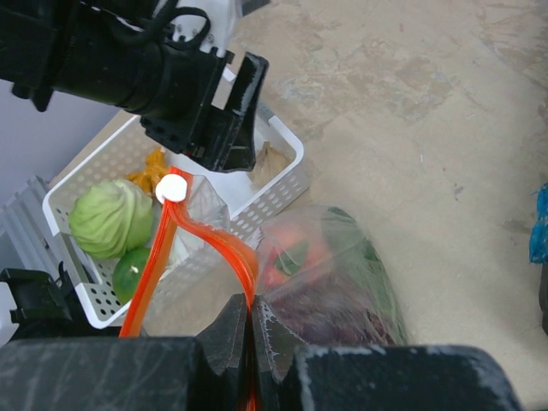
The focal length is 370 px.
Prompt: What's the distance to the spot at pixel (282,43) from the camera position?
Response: Along the camera's viewing axis, the spot at pixel (282,43) is 55.4 cm out.

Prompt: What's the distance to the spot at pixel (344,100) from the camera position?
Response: Along the camera's viewing axis, the spot at pixel (344,100) is 49.0 cm out.

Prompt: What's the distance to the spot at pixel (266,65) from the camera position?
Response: Along the camera's viewing axis, the spot at pixel (266,65) is 30.0 cm out.

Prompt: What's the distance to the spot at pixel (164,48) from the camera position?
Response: Along the camera's viewing axis, the spot at pixel (164,48) is 26.3 cm out.

